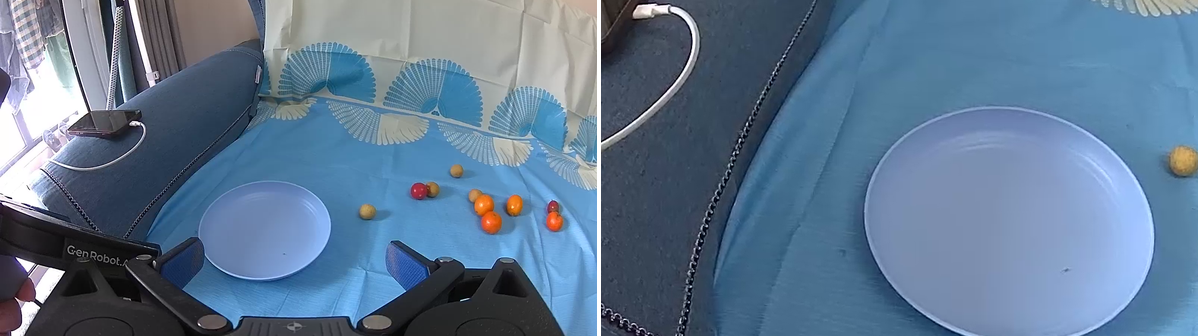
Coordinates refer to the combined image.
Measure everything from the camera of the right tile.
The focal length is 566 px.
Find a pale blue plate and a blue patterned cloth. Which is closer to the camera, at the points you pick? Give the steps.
Pale blue plate: pixel (1009, 225), depth: about 38.3 cm
Blue patterned cloth: pixel (1044, 31), depth: about 50.5 cm
Depths: 38.3 < 50.5
Closer to the camera: pale blue plate
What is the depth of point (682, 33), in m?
0.317
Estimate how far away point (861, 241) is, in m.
0.389
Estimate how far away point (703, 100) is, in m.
0.347
